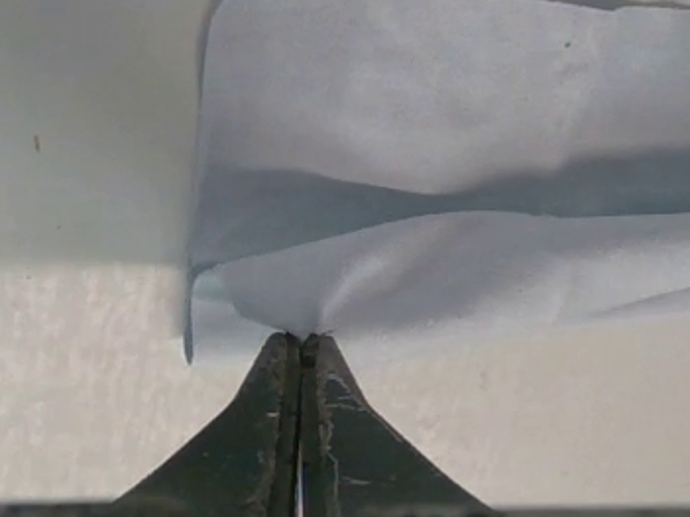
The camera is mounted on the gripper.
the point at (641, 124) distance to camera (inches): 7.1
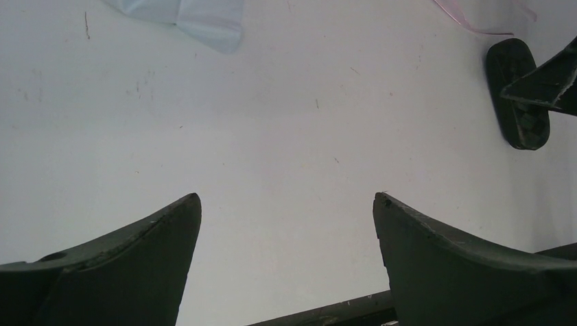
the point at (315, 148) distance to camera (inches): 13.5
